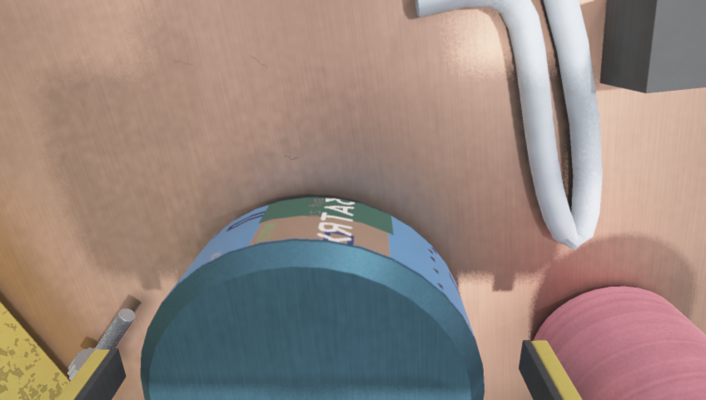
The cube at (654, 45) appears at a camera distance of 8.9 cm.
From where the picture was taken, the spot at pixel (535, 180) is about 11.6 cm away.
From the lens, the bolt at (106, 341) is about 13.5 cm away.
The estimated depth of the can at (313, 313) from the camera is 9.7 cm.
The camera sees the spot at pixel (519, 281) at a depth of 13.2 cm.
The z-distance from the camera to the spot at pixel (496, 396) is 14.8 cm.
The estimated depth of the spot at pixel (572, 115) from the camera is 10.9 cm.
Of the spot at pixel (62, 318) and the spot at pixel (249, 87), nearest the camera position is the spot at pixel (249, 87).
